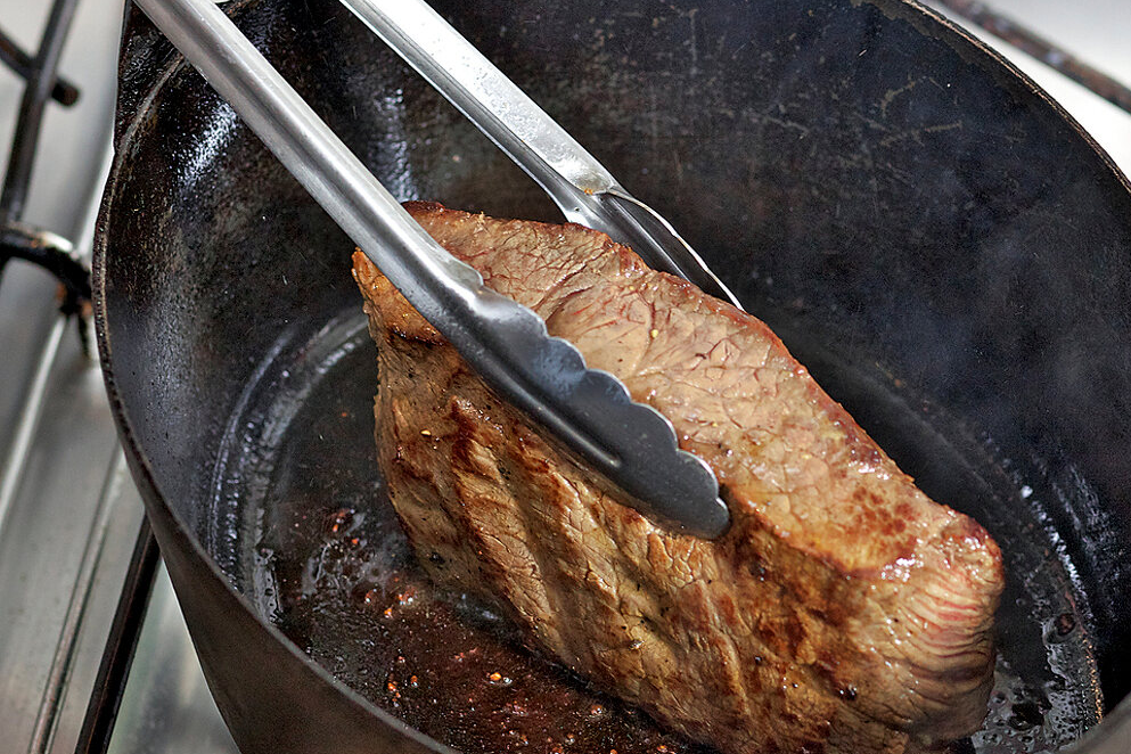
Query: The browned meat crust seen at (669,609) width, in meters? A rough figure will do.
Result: 0.08
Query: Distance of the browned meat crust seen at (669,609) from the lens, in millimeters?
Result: 478
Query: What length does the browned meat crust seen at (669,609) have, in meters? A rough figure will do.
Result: 0.17
